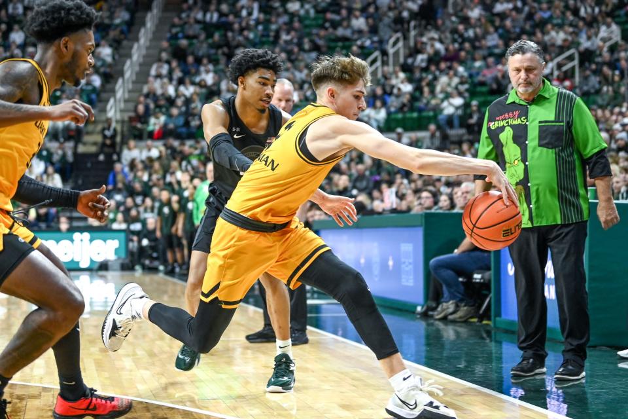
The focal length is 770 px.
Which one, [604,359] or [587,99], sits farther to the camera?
[587,99]

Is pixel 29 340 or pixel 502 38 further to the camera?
pixel 502 38

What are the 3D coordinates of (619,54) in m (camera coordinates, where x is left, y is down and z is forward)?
(-7.25, -3.67, 18.20)

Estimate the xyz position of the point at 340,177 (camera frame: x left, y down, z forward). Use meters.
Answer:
(-0.51, -0.61, 14.81)

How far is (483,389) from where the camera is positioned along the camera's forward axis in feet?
14.8

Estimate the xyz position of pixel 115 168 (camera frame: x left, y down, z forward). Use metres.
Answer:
(4.97, -1.02, 19.20)

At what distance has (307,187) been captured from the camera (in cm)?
382

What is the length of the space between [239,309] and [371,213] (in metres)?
3.46

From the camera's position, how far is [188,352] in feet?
15.9

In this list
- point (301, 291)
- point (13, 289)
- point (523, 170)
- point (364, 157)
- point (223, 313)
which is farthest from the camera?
point (364, 157)

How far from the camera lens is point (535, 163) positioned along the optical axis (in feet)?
16.0

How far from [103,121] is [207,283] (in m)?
19.8

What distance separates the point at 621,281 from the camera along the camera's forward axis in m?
6.13

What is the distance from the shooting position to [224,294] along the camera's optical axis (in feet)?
12.8

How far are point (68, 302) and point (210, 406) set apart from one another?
1165 millimetres

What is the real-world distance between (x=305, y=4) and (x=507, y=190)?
23308 mm

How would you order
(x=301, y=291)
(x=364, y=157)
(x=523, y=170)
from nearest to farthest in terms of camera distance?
1. (x=523, y=170)
2. (x=301, y=291)
3. (x=364, y=157)

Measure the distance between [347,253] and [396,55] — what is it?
1331 cm

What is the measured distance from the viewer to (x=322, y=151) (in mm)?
3646

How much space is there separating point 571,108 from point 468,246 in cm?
337

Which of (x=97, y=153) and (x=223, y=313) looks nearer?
(x=223, y=313)

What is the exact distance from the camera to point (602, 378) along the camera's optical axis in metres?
4.84

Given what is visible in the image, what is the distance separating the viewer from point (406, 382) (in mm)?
3676
